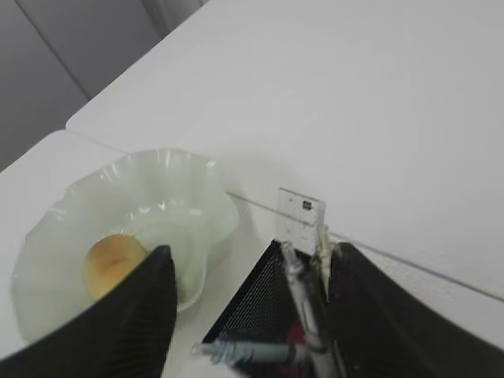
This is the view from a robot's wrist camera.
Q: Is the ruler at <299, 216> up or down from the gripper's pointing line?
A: Down.
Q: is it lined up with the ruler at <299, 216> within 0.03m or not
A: no
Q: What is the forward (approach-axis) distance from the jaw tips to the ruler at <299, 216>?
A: Roughly 0.082m.
